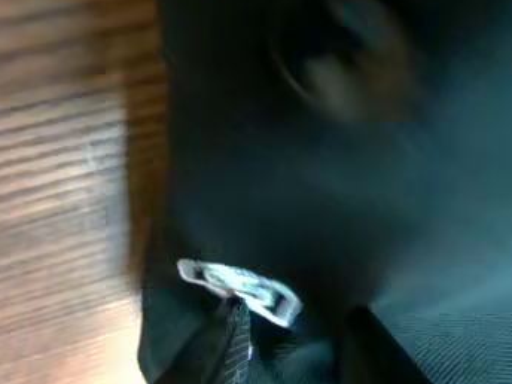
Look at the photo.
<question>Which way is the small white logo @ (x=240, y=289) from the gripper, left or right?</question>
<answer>left</answer>
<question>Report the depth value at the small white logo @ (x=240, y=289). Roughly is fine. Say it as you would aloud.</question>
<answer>eleven centimetres</answer>
